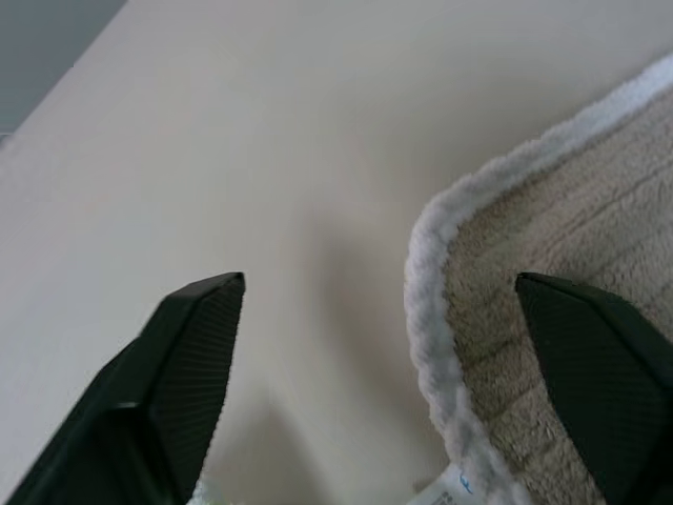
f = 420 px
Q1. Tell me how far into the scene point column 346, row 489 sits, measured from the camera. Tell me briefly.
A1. 4.2 inches.

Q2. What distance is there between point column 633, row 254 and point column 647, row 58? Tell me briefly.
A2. About 2.3 inches, straight-line.

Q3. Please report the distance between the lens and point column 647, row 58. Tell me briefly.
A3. It's roughly 4.5 inches from the lens.

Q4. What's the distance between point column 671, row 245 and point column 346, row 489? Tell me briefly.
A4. Just about 4.0 inches.

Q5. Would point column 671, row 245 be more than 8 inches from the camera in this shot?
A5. no

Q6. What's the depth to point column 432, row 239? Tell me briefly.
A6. Looks like 4.4 inches.

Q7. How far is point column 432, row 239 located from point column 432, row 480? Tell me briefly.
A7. approx 2.3 inches

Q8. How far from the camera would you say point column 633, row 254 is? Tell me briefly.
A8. Maybe 3.9 inches.

